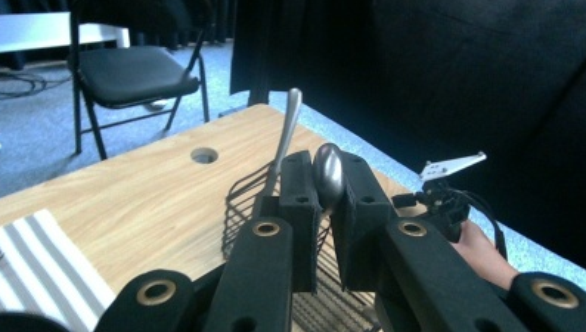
pixel (461,80) depth (from camera) (cm): 122.8
range pixel (329,18) to pixel (461,80) (cm): 66.5
viewer distance to pixel (530,19) (cm): 103.7
